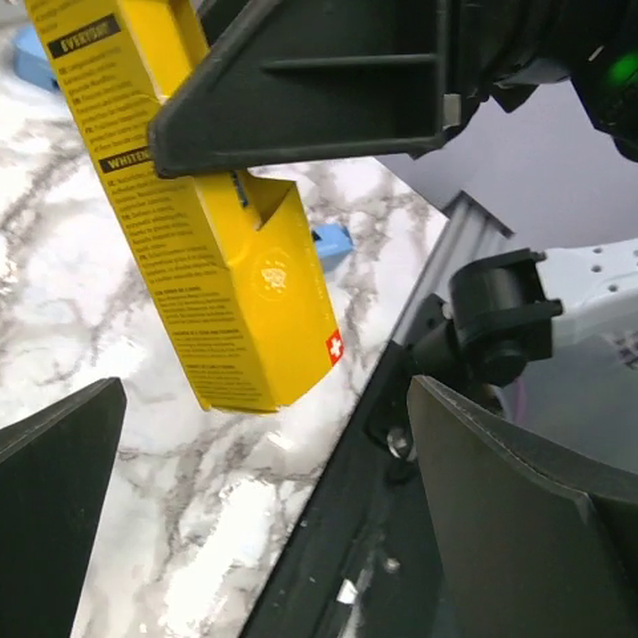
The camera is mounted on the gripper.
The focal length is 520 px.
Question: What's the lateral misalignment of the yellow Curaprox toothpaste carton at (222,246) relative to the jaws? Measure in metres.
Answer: 0.010 metres to the left

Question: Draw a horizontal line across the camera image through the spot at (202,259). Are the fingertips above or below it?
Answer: below

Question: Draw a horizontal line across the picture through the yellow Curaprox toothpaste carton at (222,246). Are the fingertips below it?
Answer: yes

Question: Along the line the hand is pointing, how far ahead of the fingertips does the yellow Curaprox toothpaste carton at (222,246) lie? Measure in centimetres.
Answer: around 2.5 centimetres

